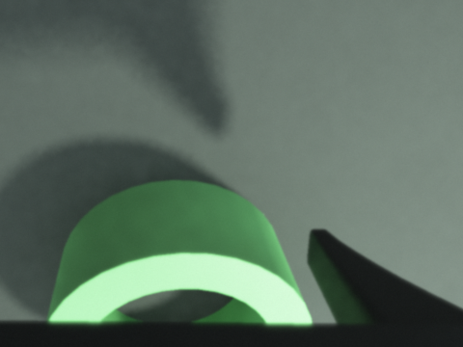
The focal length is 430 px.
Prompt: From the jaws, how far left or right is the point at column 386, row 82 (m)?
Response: 0.093 meters right.

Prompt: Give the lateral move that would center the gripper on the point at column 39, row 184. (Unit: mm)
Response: 50 millimeters left.

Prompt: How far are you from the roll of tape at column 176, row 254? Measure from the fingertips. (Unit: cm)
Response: Approx. 1.0 centimeters.

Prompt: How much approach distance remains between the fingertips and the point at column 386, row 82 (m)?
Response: Approx. 0.046 meters.

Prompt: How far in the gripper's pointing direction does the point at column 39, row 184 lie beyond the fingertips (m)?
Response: Approx. 0.041 meters.

